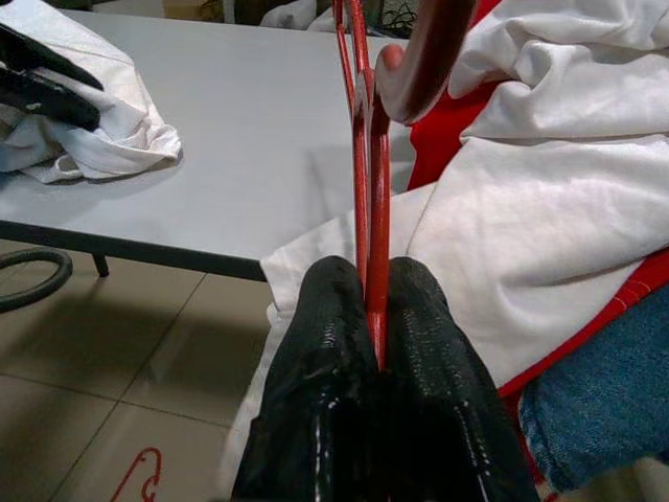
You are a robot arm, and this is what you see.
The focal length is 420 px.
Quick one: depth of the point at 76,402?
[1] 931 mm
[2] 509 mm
1
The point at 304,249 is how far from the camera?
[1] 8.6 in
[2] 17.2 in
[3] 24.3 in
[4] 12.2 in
1
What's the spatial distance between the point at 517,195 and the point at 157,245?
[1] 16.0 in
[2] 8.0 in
2
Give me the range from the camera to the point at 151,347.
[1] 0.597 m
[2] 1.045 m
2
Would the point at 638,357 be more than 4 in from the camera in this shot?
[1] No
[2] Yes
2
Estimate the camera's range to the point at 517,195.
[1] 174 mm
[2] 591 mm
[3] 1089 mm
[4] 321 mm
1
